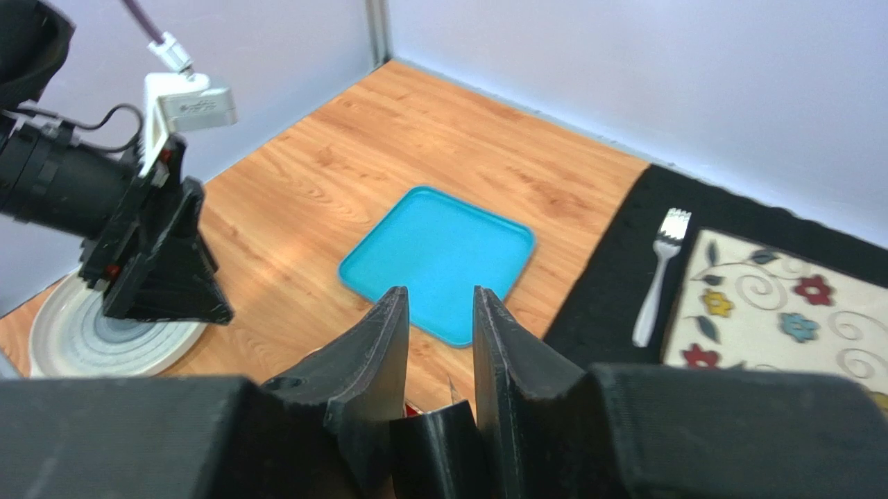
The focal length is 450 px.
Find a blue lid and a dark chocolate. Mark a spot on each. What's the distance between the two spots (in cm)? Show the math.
Blue lid: pixel (438, 260), depth ≈ 54.3 cm
Dark chocolate: pixel (451, 448), depth ≈ 10.2 cm
Gap across the image ≈ 3.1 cm
Depth gap = 54.3 - 10.2 = 44.1 cm
Total distance = √(gap across the image² + depth gap²) = √(3.1² + 44.1²) = 44.2 cm
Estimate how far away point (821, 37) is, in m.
0.473
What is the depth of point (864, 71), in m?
0.470
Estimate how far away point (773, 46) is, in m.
0.503
